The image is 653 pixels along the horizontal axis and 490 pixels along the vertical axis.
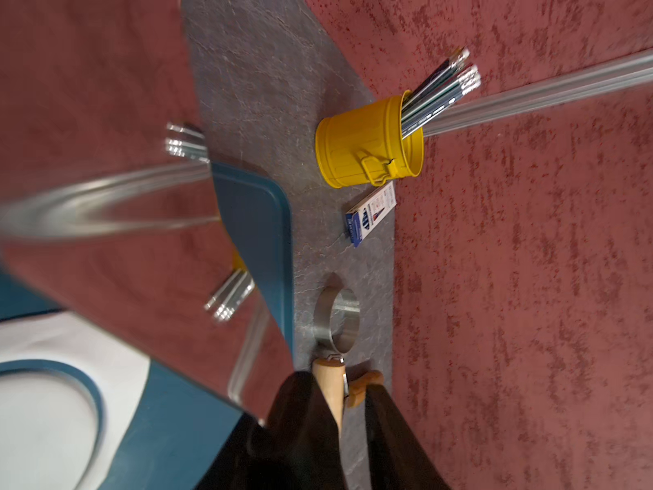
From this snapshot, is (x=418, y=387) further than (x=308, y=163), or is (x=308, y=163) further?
(x=418, y=387)

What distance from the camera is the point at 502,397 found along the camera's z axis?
1.670ft

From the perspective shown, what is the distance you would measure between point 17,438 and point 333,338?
0.998 ft

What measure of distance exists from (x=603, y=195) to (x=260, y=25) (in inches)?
22.78

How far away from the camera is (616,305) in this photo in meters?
0.44

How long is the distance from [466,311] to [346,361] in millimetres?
288

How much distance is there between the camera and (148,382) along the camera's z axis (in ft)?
0.60

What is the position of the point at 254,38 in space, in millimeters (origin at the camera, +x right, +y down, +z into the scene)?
(-74, -196, 276)

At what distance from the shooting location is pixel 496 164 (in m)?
0.56

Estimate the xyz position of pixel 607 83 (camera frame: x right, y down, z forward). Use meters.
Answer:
(0.471, -0.254, 0.469)

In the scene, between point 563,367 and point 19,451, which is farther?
point 563,367

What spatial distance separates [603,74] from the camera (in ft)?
1.53

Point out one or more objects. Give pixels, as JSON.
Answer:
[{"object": "steel ring cutter", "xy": [336, 323]}]

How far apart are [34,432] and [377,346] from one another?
45.4 cm

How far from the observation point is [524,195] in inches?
20.75

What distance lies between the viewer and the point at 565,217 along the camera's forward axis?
491 mm

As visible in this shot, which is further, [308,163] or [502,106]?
[502,106]

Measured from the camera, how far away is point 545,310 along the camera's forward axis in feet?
1.61
